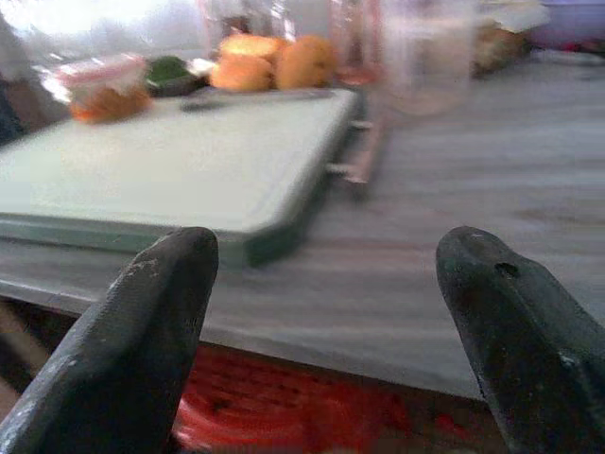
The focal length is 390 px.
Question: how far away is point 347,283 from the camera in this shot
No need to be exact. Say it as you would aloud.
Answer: Twenty centimetres

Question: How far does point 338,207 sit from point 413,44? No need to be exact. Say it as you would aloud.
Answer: Nineteen centimetres

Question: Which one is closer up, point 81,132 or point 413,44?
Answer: Point 413,44

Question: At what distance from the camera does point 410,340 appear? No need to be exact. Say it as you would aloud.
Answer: Sixteen centimetres

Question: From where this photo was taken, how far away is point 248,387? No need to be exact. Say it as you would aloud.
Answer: Forty-four centimetres

